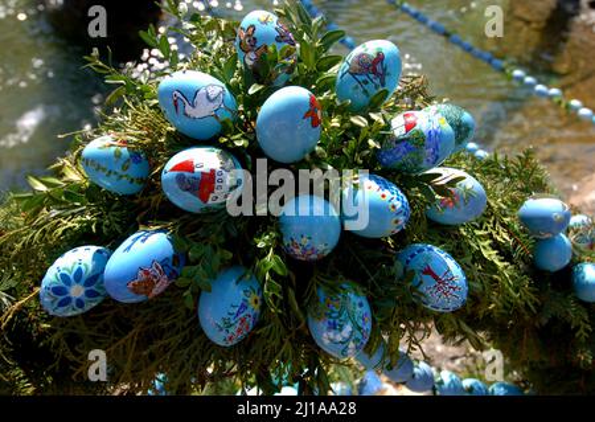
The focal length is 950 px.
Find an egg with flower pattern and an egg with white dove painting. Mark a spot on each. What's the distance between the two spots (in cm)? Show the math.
Egg with flower pattern: at (143, 266), depth ≈ 66.1 cm
Egg with white dove painting: at (196, 103), depth ≈ 66.6 cm
Difference in the image plane ≈ 12.0 cm
Depth difference = 66.6 − 66.1 = 0.5 cm
Total distance = √(difference in the image plane² + depth difference²) = √(12.0² + 0.5²) = 12.0 cm
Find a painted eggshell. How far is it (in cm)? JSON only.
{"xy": [201, 179], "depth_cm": 65.2}
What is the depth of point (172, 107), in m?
0.67
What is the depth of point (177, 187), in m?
0.66
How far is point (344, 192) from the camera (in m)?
0.68
